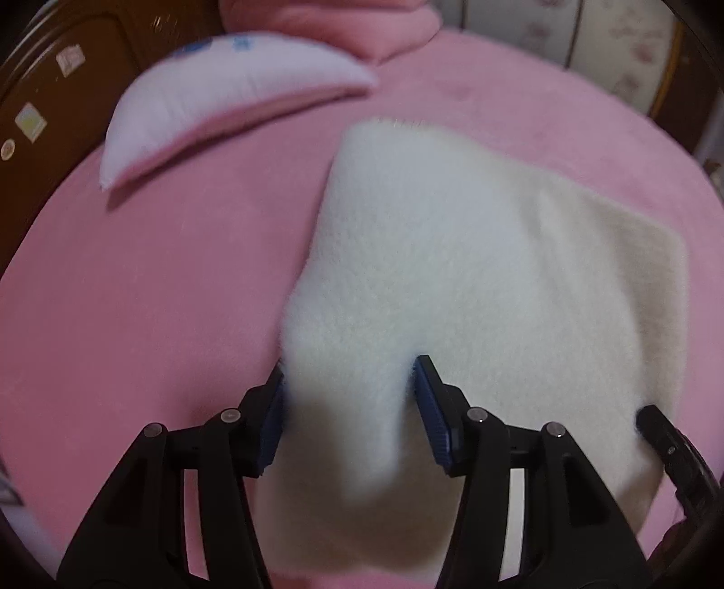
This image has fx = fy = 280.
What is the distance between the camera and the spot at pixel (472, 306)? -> About 11.7 centimetres.
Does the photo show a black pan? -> No.
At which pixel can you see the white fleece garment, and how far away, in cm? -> (453, 272), 12.1 centimetres
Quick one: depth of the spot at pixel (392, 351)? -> About 10.7 centimetres.
